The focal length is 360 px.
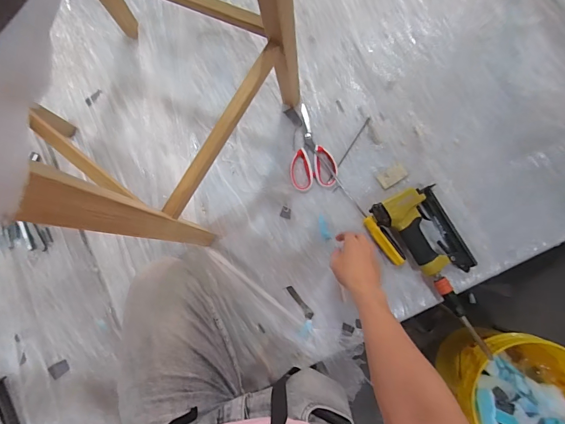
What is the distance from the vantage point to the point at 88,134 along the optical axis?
0.825m

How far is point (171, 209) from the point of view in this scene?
1.774 feet

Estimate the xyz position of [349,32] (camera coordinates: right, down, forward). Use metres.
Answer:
(0.151, -0.408, 0.813)

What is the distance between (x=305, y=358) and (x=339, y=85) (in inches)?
23.10

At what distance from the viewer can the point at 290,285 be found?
0.741 m

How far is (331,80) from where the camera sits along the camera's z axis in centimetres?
79.5

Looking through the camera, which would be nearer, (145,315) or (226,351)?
(145,315)

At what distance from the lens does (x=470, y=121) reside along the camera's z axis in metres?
0.756

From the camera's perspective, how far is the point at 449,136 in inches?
29.84

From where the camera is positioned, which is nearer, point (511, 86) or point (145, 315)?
point (145, 315)

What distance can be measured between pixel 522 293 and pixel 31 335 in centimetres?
142.6

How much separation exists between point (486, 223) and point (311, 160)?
37.8cm

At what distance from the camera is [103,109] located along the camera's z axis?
0.831m

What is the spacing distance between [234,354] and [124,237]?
1.133 feet

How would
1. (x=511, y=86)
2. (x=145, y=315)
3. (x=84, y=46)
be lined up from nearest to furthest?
(x=145, y=315) → (x=511, y=86) → (x=84, y=46)

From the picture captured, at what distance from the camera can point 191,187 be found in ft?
1.785

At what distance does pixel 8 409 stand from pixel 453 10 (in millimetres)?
1292

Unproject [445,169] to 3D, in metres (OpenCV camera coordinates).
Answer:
(0.342, -0.089, 0.755)

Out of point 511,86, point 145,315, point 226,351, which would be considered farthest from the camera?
point 511,86

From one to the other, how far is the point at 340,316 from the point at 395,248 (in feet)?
0.584

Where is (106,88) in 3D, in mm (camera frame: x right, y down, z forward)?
(-420, -292, 840)

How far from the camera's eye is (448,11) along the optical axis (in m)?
0.813

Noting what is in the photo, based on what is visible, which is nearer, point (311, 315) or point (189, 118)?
point (311, 315)
